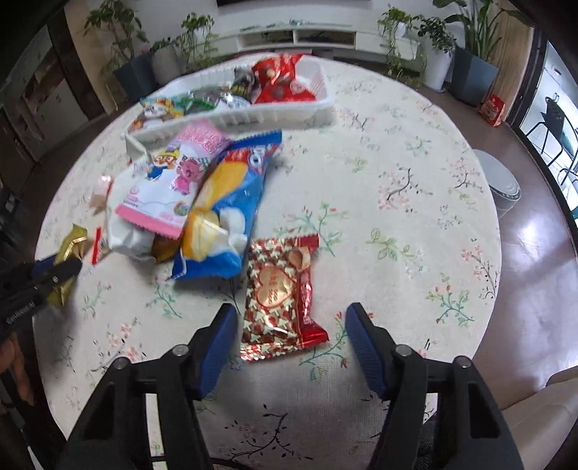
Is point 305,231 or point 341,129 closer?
point 305,231

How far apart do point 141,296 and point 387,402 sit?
6.94 inches

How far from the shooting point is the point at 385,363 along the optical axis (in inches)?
2.71

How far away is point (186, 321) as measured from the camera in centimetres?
12.5

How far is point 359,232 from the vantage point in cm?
14.6

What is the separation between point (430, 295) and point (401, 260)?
0.031 m

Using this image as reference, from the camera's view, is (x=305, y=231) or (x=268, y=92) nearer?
(x=305, y=231)

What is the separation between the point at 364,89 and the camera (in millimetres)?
252

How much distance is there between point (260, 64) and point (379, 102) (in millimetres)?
168

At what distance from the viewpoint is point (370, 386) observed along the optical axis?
74mm

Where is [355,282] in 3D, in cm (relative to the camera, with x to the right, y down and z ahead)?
(4.0, 1.9, 13.0)

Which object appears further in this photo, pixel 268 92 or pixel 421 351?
pixel 268 92

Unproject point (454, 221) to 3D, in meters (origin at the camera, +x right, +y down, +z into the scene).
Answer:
(0.136, -0.025, 0.145)

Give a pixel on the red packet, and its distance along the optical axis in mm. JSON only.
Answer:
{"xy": [280, 293], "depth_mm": 115}

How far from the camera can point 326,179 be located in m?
0.170

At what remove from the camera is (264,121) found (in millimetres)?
214

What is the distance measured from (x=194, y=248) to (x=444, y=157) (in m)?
0.250

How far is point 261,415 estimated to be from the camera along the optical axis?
0.096 meters
